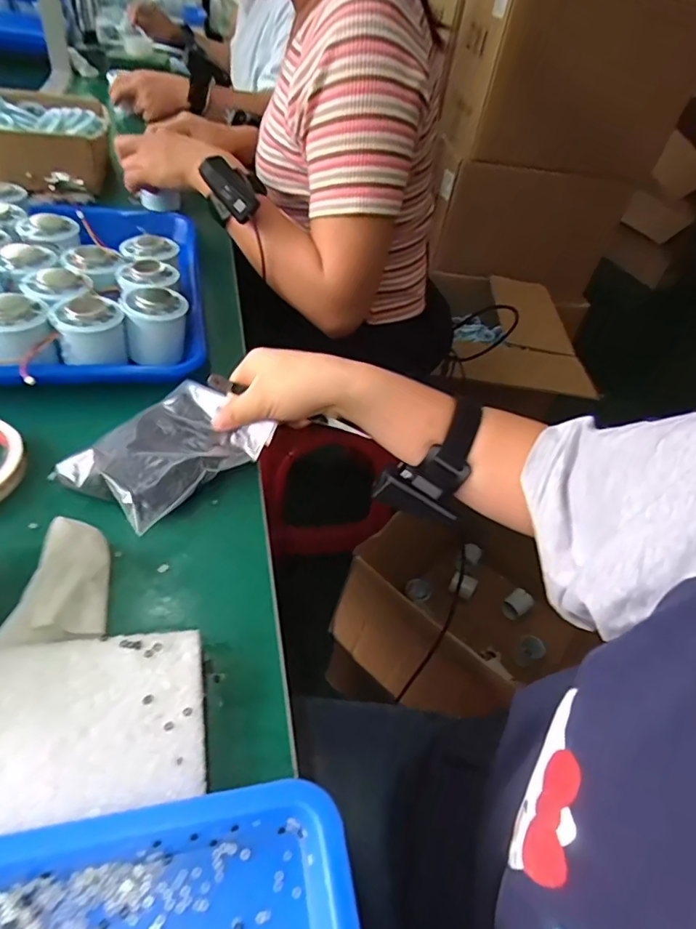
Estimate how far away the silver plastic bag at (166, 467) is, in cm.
38.5
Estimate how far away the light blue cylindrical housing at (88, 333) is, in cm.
44.4
